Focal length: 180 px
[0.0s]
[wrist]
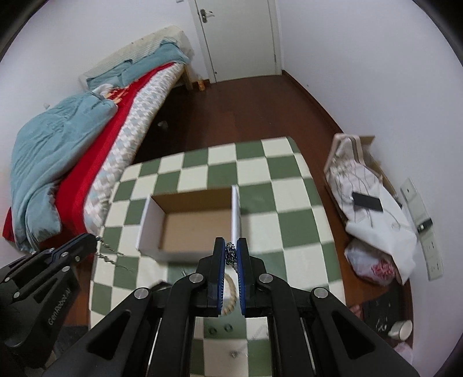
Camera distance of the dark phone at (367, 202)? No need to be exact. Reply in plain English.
55 cm, roughly.
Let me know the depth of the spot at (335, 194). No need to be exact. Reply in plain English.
The spot at (335, 194) sits about 65 cm away.
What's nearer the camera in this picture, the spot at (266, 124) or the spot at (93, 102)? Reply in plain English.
The spot at (93, 102), I think.
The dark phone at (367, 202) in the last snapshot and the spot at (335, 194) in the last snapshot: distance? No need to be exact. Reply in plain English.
Just about 14 cm.
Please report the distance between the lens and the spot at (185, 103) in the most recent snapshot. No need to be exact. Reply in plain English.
Somewhere near 168 cm.
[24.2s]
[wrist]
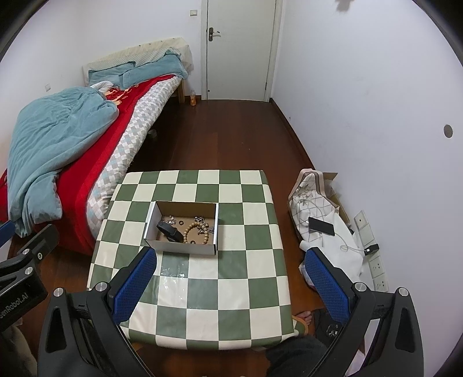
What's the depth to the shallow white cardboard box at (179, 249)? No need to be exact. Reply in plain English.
Close to 42 cm.
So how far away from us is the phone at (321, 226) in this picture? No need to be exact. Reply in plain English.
Estimated at 78 cm.
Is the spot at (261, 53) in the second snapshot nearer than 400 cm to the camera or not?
Yes.
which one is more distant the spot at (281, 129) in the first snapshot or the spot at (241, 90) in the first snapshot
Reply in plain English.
My answer is the spot at (241, 90) in the first snapshot.
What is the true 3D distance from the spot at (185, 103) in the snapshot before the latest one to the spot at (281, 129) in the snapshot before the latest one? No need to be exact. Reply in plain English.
I'd say 110 cm.
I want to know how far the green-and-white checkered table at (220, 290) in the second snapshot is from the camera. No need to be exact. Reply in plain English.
39 cm or so.
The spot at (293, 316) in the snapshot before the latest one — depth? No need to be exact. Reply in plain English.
Close to 5 cm.
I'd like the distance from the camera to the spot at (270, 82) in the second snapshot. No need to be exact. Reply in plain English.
Looks like 197 cm.
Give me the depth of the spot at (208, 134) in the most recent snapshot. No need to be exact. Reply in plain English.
It's 159 cm away.
